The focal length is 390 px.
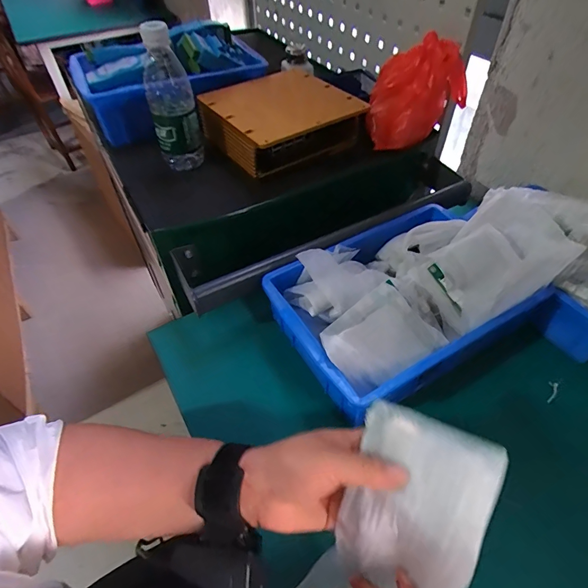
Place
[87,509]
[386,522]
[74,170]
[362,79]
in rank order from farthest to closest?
[74,170] > [362,79] > [87,509] > [386,522]

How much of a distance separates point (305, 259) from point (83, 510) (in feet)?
1.01

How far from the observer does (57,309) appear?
150.3 centimetres

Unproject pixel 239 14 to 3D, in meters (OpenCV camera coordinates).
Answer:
(-0.180, -0.930, 1.302)

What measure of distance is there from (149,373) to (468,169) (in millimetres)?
1220

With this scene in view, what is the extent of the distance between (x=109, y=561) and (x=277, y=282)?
1.449ft

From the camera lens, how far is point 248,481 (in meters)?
0.28

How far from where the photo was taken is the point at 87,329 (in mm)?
1501

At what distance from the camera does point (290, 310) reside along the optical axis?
1.416 ft

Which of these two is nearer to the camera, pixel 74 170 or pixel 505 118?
pixel 505 118

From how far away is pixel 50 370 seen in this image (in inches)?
54.01

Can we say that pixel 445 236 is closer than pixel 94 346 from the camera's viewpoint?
Yes

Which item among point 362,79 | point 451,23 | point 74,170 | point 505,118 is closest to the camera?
point 451,23

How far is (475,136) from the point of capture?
0.66m

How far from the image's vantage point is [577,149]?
0.54 m

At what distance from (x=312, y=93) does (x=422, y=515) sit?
52.6cm

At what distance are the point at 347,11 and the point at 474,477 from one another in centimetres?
73.1

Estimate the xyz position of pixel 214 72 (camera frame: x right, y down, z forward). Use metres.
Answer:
(-0.119, -0.333, 0.590)

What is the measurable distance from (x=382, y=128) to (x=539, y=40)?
0.23 metres

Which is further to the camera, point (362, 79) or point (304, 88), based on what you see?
point (362, 79)

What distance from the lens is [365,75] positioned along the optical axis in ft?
2.26

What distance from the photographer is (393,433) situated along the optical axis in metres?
0.29

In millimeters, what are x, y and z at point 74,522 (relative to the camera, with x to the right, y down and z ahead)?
(-171, 178, 305)
